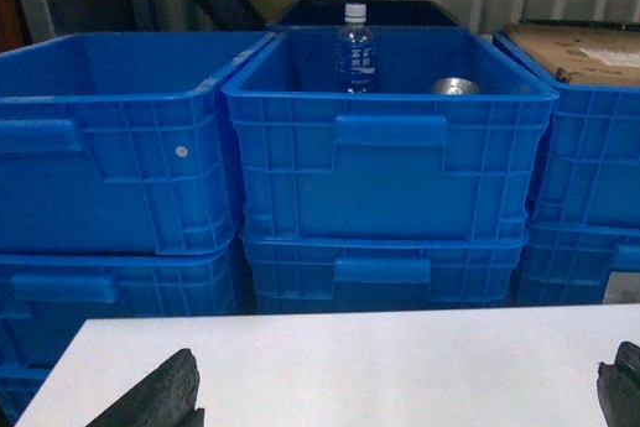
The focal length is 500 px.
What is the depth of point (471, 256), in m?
0.543
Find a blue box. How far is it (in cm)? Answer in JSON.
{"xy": [402, 161], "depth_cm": 48.7}
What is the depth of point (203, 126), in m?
0.449
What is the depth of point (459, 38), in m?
0.810
